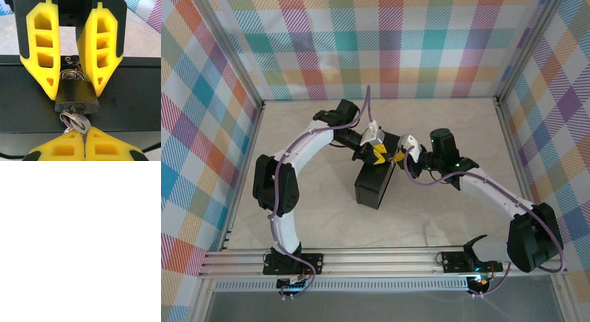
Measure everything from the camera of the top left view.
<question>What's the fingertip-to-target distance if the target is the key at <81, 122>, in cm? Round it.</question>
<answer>1 cm.</answer>
